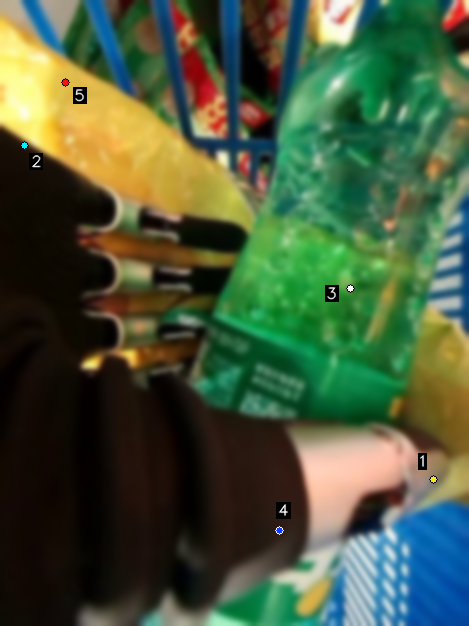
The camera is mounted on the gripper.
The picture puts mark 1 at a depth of 7.5 cm.
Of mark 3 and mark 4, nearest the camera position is mark 4.
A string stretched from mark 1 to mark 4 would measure 4.4 cm.
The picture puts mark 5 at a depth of 11.6 cm.
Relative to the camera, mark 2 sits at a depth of 6.5 cm.
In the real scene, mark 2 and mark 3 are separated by 8.1 cm, point to point.
